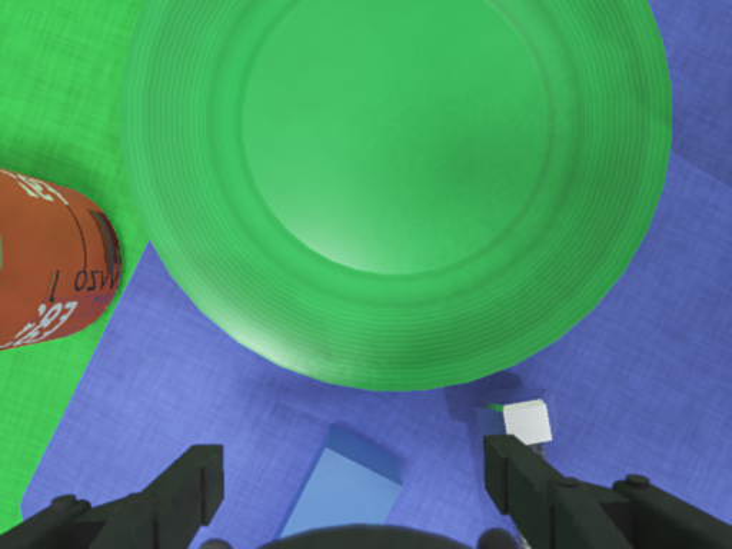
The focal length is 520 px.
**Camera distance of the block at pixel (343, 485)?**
213 mm.

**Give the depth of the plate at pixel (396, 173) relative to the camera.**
244 mm.

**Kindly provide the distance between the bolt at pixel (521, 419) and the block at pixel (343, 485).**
78 mm.

